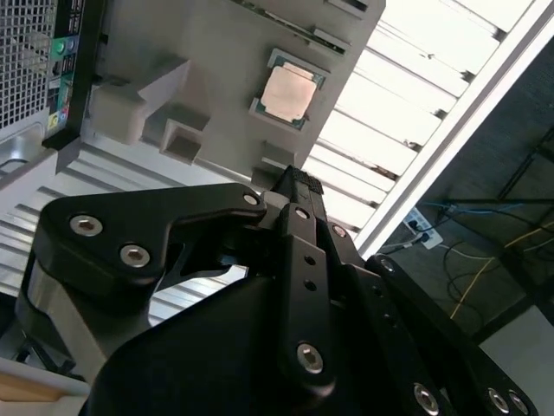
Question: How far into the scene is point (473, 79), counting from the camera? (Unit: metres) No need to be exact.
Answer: 0.32 m

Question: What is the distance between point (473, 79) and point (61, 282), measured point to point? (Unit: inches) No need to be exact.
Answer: 15 in

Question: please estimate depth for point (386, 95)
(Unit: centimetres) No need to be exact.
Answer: 33 cm

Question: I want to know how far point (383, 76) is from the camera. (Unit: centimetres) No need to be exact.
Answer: 33 cm

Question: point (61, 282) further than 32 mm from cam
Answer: yes

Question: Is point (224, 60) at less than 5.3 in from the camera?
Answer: no

